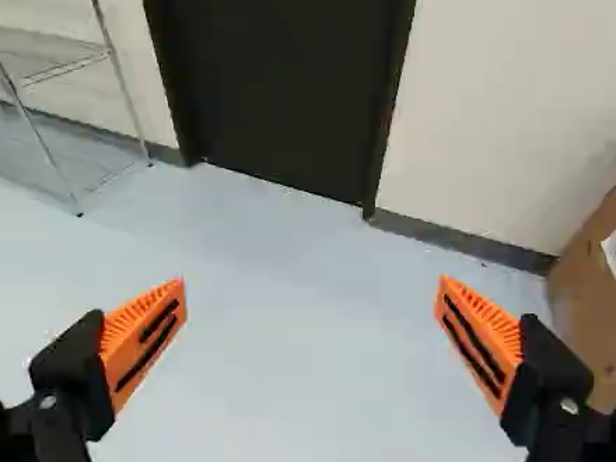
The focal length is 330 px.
- measured depth of pixel (328, 459) (centimetres): 84.4
- camera-to-pixel (466, 3) distance (centimetres): 82.3
- measured depth of pixel (559, 283) (centimetres): 109.9
